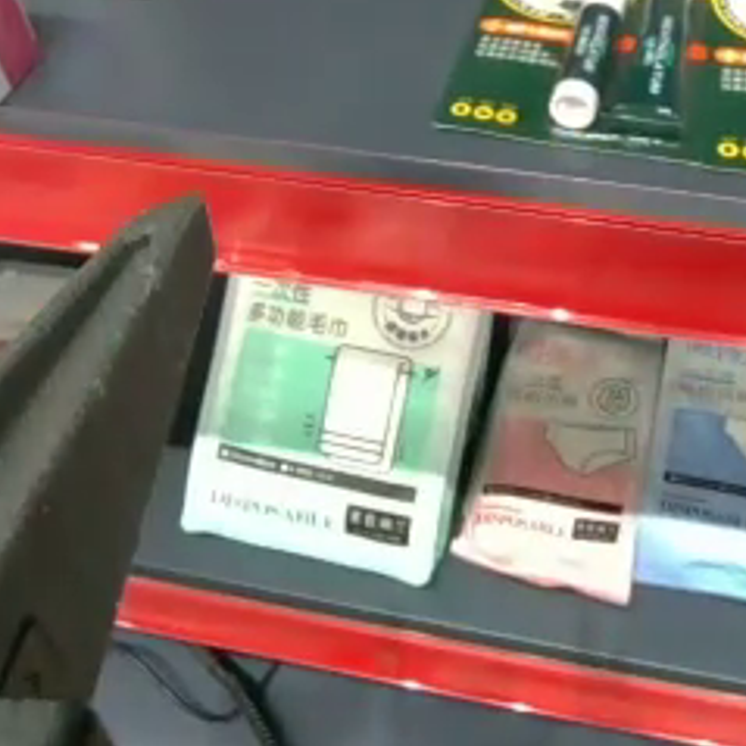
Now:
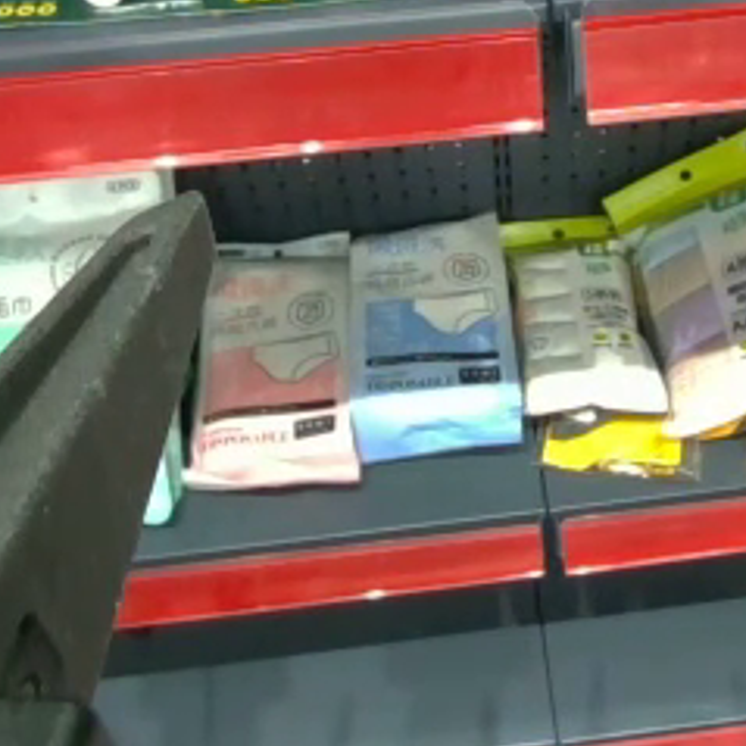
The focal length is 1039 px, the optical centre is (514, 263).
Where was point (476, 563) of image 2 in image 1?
[730, 728]
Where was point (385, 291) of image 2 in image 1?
[697, 399]
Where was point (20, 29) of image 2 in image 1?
[477, 136]
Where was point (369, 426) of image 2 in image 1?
[652, 546]
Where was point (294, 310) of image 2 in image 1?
[597, 393]
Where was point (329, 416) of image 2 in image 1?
[613, 524]
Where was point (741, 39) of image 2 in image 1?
out of view
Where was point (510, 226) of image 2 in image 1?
out of view
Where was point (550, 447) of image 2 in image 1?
out of view
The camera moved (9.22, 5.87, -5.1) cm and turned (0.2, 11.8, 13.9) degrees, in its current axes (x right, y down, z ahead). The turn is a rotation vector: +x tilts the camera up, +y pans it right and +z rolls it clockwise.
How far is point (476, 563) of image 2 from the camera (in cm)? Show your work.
Match in image 1: (730, 728)
Lens distortion: small
With the camera's turn undone = (730, 728) rotated by (-0.2, -11.8, -13.9) degrees = (617, 680)
Shift in x = 617 − 476 = 141 px
Pixels from centre = 617 − 514 = 103 px
Depth = (focal length × move right − pixels from centre × move ahead) ÷ shift = (1039 × 9.22 − 103 × (-5.1)) ÷ 141 = (9579.58 − (-525.3)) ÷ 141 = 10104.88 ÷ 141 = 71.7 cm
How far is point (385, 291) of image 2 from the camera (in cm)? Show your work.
Match in image 1: (697, 399)
Lens distortion: small
With the camera's turn undone = (697, 399) rotated by (-0.2, -11.8, -13.9) degrees = (510, 379)
Shift in x = 510 − 385 = 125 px
Pixels from centre = 510 − 514 = -4 px
Depth = (focal length × move right − pixels from centre × move ahead) ÷ shift = (1039 × 9.22 − (-4) × (-5.1)) ÷ 125 = (9579.58 − 20.4) ÷ 125 = 9559.18 ÷ 125 = 76.5 cm
